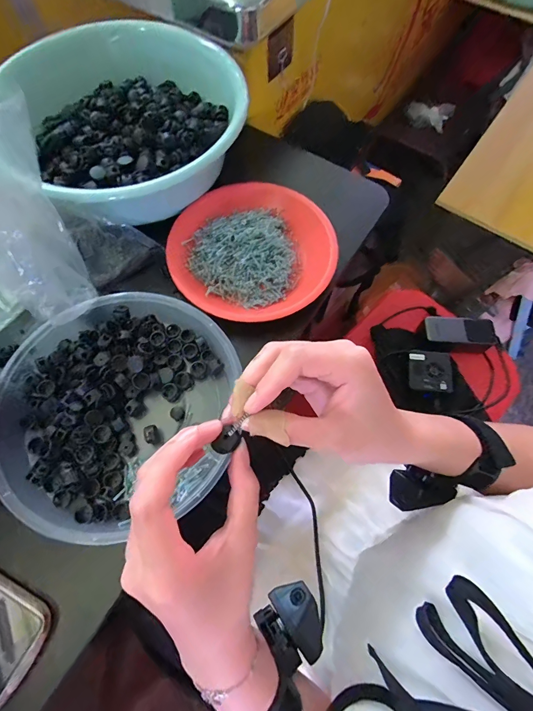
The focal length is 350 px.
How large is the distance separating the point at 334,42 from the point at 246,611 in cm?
152.7

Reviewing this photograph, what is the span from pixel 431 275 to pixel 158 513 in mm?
1497

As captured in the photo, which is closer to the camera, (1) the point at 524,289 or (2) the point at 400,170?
(1) the point at 524,289

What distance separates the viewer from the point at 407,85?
108.0 centimetres

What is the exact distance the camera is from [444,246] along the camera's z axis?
129.0 cm

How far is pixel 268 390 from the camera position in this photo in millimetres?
201

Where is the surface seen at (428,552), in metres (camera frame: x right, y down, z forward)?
(0.115, 0.141, 0.252)

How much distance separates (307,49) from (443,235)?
92.9 cm

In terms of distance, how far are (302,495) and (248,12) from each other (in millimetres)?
601

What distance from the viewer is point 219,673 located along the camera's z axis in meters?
0.21

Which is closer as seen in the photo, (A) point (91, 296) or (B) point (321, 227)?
(A) point (91, 296)

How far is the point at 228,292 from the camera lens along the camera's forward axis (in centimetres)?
41.1

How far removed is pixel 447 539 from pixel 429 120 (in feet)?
4.60

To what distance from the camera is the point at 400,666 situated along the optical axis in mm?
215

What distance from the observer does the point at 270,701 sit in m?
0.23

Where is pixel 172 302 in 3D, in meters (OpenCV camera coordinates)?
(-0.100, -0.057, 0.376)

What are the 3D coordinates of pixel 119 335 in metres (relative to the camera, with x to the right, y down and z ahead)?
(-0.156, -0.022, 0.375)

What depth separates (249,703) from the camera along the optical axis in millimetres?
223

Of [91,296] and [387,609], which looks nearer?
[387,609]

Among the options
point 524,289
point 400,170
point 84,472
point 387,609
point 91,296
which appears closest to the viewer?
point 387,609

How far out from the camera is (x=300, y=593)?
0.27 meters

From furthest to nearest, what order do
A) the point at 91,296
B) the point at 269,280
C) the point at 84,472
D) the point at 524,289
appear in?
1. the point at 524,289
2. the point at 269,280
3. the point at 91,296
4. the point at 84,472
